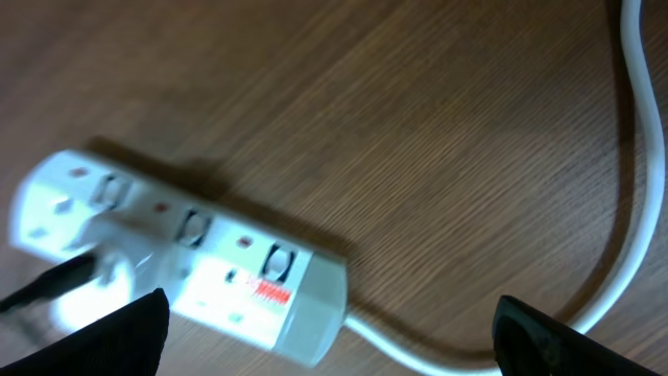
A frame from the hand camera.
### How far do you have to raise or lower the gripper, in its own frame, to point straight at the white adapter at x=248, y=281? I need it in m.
down: 0.062

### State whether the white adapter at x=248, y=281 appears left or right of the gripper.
left

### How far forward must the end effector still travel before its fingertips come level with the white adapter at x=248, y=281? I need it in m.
0.086

